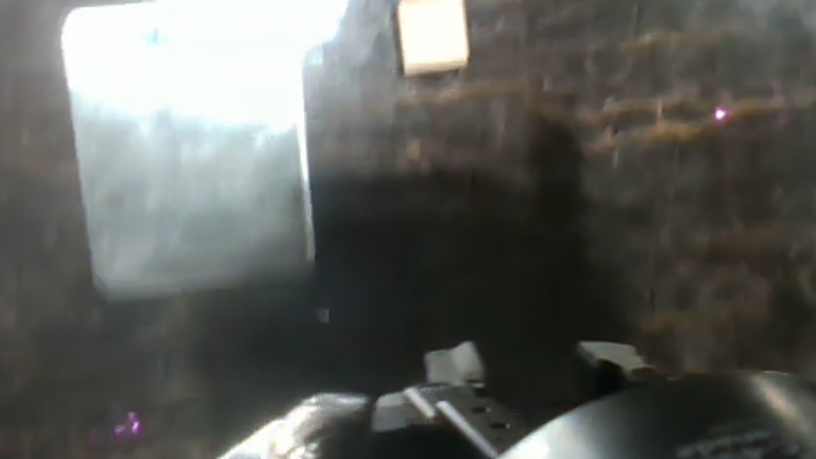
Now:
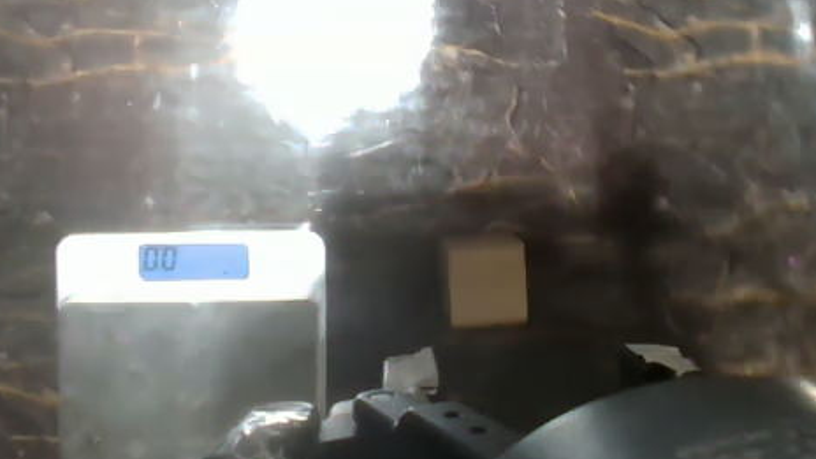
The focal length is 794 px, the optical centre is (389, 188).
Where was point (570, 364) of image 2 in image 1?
[511, 108]
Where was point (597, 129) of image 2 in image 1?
out of view
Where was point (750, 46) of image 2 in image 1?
out of view
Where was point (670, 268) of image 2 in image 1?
[591, 18]
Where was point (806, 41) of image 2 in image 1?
out of view
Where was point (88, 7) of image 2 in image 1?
out of view
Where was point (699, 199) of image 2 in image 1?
out of view
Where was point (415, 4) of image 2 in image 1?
out of view
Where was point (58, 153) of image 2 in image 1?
out of view
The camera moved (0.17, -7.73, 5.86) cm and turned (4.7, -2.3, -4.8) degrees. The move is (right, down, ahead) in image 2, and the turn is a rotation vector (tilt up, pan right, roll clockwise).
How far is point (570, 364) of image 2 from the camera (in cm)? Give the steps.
Match in image 1: (511, 108)
Lens distortion: small
With the camera's turn undone = (511, 108) rotated by (-4.7, 2.3, 4.8) degrees = (547, 185)
Shift in y = 185 - 364 = -179 px
Pixels from centre = 185 - 188 = -3 px
Depth = (focal length * move down - pixels from centre * move ahead) / shift = (794 * (-7.73) - (-3) * 5.86) / (-179) = (-6137.62 - (-17.58)) / (-179) = -6120.04 / (-179) = 34.2 cm
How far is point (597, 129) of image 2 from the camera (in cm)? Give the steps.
Match in image 1: out of view, so can't triangulate
Estimated depth ~ 33.7 cm
